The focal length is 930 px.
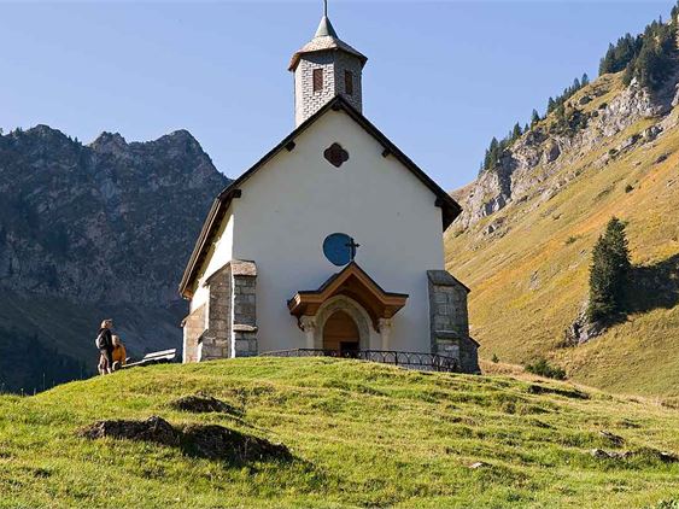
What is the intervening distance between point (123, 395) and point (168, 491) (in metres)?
7.78

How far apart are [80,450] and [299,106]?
2725cm

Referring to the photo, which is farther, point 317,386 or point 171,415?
point 317,386

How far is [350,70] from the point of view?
40.4 metres

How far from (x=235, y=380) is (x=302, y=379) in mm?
2200

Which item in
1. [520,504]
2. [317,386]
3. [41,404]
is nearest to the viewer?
[520,504]

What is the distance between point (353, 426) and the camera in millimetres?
19424

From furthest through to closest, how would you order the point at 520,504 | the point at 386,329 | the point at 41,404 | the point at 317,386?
the point at 386,329
the point at 317,386
the point at 41,404
the point at 520,504

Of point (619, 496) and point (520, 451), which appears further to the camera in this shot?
point (520, 451)

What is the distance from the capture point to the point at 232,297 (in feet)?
110

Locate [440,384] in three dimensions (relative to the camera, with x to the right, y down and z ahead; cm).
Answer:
(282, 362, 2591)

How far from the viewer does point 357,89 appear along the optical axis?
40.3 metres

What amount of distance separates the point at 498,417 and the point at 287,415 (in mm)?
5302

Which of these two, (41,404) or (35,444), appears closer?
(35,444)

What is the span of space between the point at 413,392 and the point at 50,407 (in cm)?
995

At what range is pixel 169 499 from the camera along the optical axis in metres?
12.9

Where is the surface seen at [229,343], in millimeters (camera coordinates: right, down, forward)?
(-3957, 3195, 33449)

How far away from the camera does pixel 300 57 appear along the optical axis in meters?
40.5

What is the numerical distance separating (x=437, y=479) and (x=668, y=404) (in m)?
19.4

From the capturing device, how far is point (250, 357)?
30282mm

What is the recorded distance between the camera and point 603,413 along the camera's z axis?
956 inches

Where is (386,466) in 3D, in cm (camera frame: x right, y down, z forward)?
(80, 362, 1587)

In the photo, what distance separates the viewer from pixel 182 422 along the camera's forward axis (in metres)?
15.8
